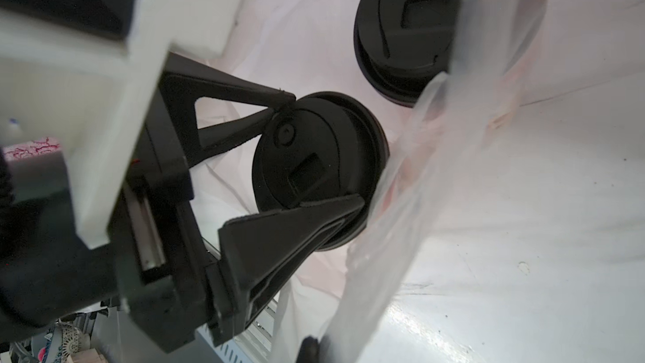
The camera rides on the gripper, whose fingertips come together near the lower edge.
(1) Sighting down the gripper, is the black-lidded milk tea cup at (317, 166) within 0.04 m of that line?
Solution: Yes
(2) Give the along-axis distance from the fingertip plane to the black-lidded milk tea cup at (317, 166). Round it.
Solution: 0.09 m
